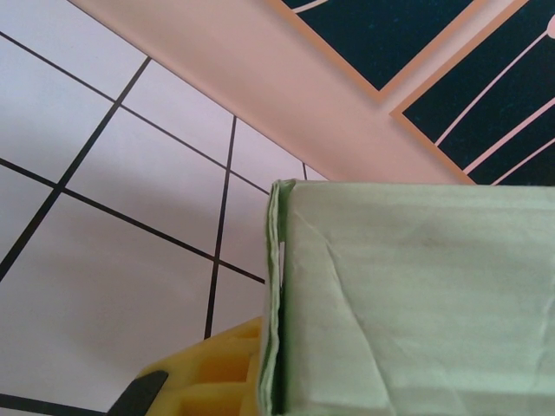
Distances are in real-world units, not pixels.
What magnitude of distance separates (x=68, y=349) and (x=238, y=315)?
9.5cm

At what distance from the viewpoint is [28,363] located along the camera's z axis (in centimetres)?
13.0

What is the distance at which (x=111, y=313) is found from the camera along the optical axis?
162 mm

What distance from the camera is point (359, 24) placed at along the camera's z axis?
35.0 centimetres

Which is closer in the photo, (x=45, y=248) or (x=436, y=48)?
(x=45, y=248)

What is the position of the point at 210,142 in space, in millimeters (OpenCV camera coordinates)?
(-59, -61, 308)

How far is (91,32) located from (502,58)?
0.418m

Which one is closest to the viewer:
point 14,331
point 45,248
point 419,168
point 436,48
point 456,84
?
point 14,331

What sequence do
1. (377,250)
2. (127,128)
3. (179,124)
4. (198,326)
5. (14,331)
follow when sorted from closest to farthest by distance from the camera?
(377,250)
(14,331)
(198,326)
(127,128)
(179,124)

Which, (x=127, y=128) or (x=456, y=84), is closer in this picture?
(x=127, y=128)

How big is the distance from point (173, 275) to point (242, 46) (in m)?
0.266

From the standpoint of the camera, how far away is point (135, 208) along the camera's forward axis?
0.209 metres

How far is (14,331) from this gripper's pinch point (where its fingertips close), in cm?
11.2

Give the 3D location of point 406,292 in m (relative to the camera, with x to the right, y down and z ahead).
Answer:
(0.022, 0.014, 0.056)

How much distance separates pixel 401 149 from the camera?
448 millimetres

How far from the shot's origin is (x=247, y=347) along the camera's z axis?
0.239 ft

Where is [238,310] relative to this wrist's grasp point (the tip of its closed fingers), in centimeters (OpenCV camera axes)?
(-2.4, 2.9, 12.0)

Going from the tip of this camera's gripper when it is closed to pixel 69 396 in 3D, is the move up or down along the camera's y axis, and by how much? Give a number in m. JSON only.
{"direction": "down", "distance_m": 0.039}

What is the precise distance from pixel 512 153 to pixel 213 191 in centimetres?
41.9

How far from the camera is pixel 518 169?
0.478 metres

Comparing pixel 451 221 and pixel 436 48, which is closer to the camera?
pixel 451 221

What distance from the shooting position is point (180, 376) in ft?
0.205

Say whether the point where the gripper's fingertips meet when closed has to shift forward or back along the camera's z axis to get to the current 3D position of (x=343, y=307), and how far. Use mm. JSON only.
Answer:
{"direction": "back", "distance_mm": 38}

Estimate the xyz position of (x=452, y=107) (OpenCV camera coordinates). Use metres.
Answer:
(0.214, -0.125, 0.412)

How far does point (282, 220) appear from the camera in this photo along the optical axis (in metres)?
0.065

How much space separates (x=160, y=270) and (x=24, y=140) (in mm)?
103

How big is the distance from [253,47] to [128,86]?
0.145 metres
